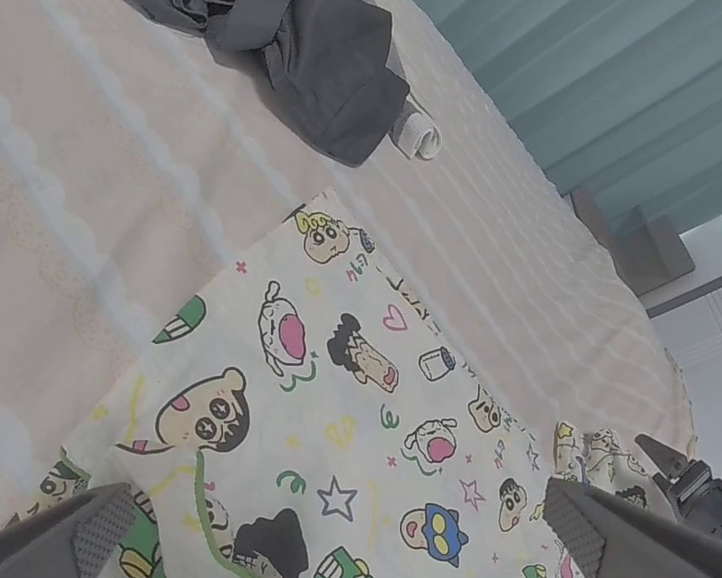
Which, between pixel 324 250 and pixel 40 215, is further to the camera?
pixel 324 250

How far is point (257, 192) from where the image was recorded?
28.6 centimetres

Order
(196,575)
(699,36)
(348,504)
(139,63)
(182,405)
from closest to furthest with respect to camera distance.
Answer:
(196,575)
(182,405)
(348,504)
(139,63)
(699,36)

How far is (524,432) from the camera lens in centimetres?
37.7

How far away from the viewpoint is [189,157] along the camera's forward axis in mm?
254

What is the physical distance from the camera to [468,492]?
0.303m

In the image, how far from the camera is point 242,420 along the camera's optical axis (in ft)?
0.679

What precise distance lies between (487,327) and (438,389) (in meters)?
0.150

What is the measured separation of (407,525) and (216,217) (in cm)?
22.2

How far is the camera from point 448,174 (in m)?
0.573

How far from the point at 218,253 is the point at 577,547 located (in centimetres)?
21.8

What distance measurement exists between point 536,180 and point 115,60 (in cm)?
98.9

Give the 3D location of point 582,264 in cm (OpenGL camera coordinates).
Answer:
(46.9, 4.9, -86.8)

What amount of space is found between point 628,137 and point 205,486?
161.1cm

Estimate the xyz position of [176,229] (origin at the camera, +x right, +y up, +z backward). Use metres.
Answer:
(-0.102, 0.033, -0.227)

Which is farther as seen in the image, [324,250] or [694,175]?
[694,175]

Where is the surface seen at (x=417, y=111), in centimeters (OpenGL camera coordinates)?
(6.7, 20.5, -48.1)

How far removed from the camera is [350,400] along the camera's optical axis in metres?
0.260

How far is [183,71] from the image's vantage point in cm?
28.3

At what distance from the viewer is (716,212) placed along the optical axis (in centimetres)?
135.8

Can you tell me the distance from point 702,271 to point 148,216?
1595mm

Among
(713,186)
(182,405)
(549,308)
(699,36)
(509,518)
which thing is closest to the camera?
(182,405)

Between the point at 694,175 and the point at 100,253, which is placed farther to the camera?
the point at 694,175
